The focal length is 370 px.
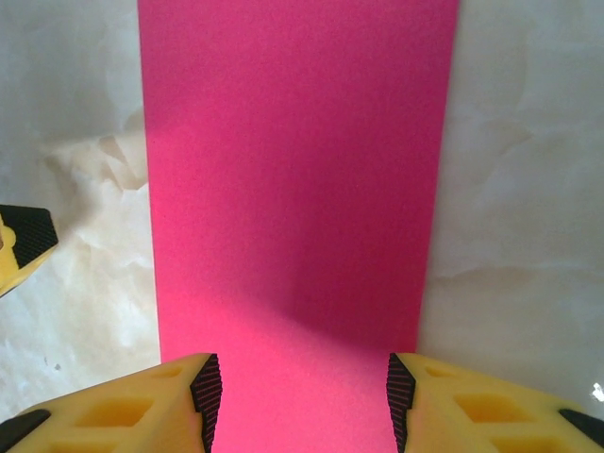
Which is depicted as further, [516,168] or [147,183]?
[147,183]

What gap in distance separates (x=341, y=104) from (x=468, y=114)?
3.1 centimetres

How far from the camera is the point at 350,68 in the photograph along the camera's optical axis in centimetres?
9.2

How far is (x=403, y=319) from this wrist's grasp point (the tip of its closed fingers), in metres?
0.029

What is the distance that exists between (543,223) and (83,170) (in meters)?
0.155

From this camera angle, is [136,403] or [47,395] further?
[47,395]

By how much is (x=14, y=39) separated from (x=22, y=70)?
0.039 feet

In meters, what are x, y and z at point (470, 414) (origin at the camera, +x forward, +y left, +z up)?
(0.071, -0.033, -0.036)

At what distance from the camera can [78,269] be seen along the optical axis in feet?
0.522

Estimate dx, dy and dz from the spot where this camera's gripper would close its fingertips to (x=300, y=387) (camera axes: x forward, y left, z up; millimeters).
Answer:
(26, 1, -15)

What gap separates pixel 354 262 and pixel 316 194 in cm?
2.1

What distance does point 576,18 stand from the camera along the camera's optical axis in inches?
2.82

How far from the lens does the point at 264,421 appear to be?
12.9 cm

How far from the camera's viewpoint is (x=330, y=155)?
0.324ft

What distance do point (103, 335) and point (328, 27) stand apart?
0.495 feet

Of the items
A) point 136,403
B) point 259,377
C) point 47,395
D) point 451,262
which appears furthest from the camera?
point 47,395

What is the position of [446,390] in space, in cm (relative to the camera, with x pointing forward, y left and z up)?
(7.0, -2.7, -3.0)

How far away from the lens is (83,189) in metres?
0.147

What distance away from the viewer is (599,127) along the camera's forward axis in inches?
2.88

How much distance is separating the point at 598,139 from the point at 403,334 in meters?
0.062

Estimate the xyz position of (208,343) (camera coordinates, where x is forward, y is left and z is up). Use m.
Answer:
(0.133, 0.034, -0.040)

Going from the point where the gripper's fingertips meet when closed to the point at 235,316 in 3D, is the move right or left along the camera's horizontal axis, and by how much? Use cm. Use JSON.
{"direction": "left", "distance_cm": 2.3}

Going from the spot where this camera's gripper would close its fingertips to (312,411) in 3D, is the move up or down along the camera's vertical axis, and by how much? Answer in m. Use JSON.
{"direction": "down", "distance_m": 0.023}

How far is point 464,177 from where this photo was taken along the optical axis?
0.086 metres

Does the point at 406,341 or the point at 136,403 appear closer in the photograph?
the point at 136,403

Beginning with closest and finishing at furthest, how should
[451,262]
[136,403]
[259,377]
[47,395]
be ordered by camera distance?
[136,403], [451,262], [259,377], [47,395]

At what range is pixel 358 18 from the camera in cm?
8.9
